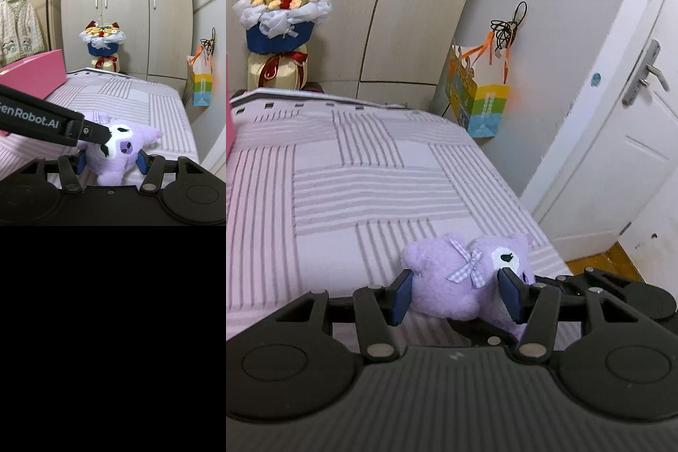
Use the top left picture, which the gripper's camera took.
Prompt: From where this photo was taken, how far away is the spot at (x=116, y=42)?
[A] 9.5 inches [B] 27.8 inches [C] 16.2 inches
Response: [B] 27.8 inches

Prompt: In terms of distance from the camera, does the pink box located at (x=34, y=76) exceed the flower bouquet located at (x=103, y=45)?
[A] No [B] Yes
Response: [A] No

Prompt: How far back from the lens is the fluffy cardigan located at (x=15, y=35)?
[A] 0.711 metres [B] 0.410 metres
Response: [A] 0.711 metres

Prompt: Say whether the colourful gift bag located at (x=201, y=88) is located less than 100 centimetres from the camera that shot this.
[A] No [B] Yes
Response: [B] Yes

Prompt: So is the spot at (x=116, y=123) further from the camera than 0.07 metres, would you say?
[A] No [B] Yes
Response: [B] Yes

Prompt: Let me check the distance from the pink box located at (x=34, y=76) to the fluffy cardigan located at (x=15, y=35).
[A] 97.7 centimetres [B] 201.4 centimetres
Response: [A] 97.7 centimetres

